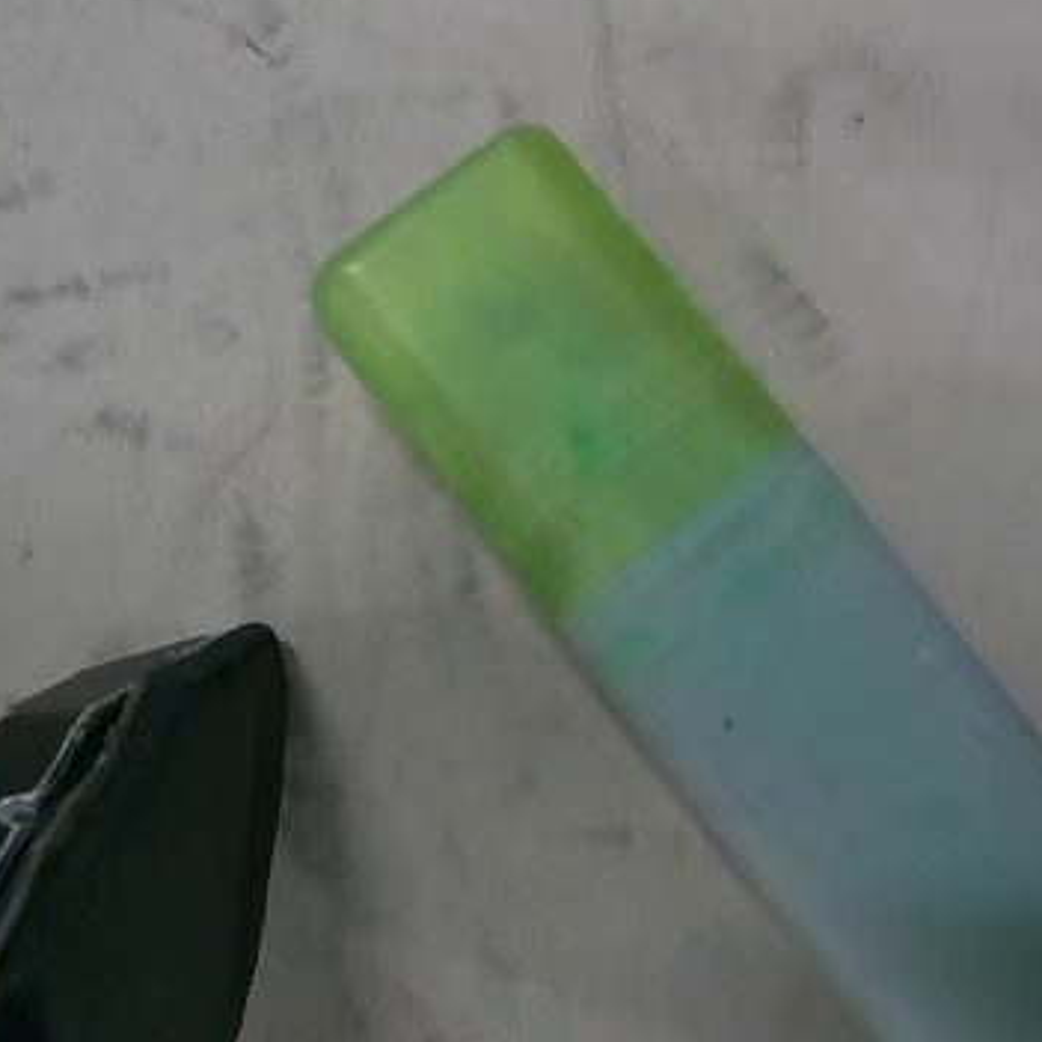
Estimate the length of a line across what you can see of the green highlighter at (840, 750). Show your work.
Real span ≈ 2.6 cm
Opposite edges: (723, 843), (970, 649)
Span in the image = sqrt((970 - 723)^2 + (843 - 649)^2) = 314 px
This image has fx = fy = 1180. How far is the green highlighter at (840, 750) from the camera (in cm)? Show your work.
Depth = focal length * real span / span in the image = 1180 * 2.6 / 314 = 9.8 cm
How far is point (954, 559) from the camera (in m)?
0.103
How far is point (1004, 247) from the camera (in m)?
0.109
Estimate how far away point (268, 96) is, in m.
0.106
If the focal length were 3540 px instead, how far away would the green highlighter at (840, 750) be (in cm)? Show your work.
Depth = focal length * real span / span in the image = 3540 * 2.6 / 314 = 29.3 cm
